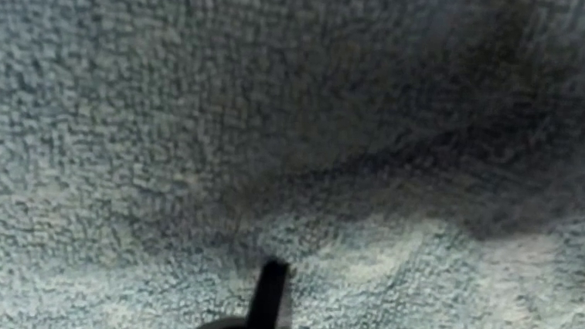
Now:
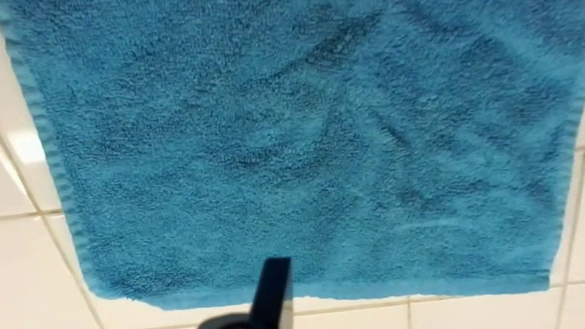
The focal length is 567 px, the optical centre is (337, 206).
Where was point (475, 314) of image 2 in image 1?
out of view
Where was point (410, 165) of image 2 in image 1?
out of view
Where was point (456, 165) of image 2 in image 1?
out of view
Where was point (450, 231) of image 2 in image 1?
out of view
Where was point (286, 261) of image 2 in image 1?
on the gripper
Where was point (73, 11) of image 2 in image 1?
out of view
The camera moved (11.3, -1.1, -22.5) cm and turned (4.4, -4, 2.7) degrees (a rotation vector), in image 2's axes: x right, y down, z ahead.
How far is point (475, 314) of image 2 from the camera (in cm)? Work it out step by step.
Same point in image 1: out of view, so can't triangulate
Depth by eye ~ 41.9 cm
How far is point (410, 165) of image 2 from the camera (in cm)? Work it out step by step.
Same point in image 1: out of view, so can't triangulate
Depth by eye ~ 33.2 cm
